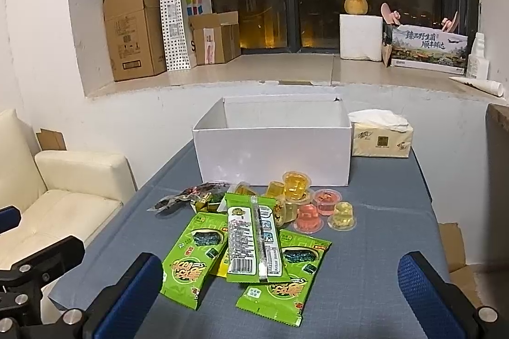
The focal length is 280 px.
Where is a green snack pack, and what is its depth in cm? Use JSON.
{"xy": [202, 242], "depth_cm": 37.7}
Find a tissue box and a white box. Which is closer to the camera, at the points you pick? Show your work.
Tissue box: at (371, 141), depth: about 59.4 cm
White box: at (245, 139), depth: about 49.2 cm
Depths: 49.2 < 59.4
Answer: white box
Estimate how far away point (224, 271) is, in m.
0.360
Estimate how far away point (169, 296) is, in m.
0.326
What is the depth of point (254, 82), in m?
0.754
